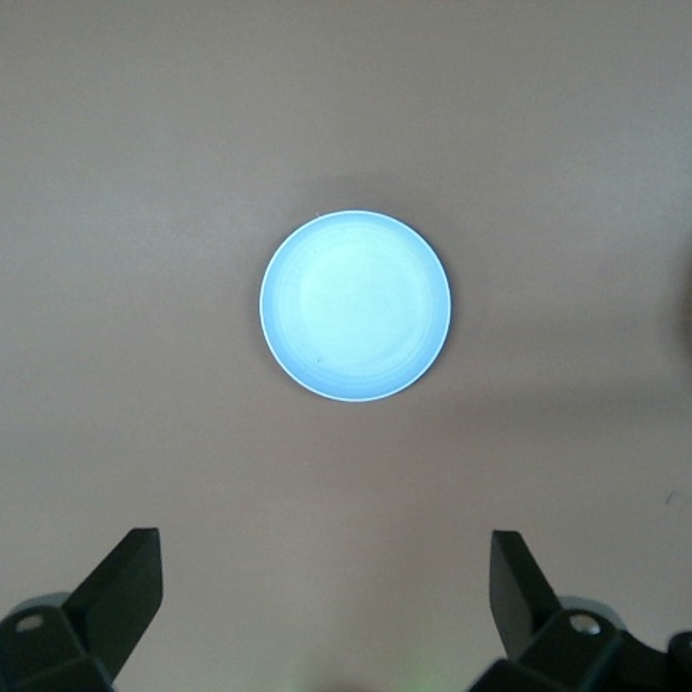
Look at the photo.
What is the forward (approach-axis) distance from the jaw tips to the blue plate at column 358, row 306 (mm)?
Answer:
442
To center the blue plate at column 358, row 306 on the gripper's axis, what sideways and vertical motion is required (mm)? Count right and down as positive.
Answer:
[7, -73]
